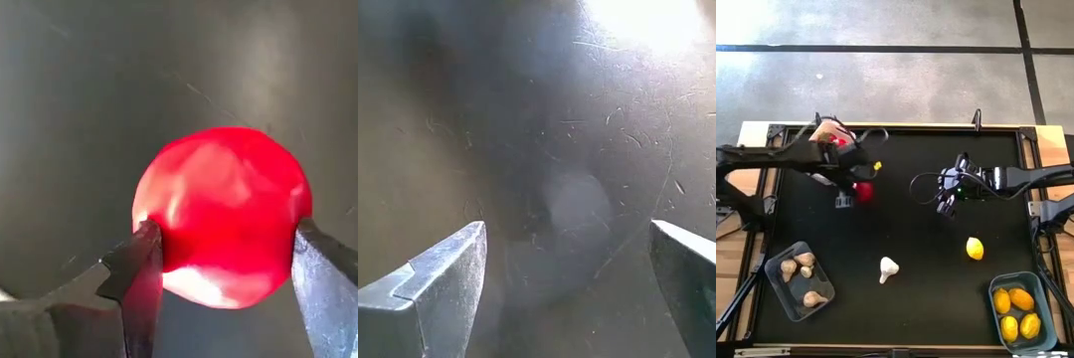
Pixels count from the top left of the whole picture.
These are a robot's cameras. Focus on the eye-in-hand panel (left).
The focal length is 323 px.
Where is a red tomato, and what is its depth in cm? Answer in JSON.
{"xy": [223, 215], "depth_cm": 9.7}
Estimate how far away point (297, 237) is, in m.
0.094
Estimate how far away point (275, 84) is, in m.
0.192
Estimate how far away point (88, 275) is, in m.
0.066
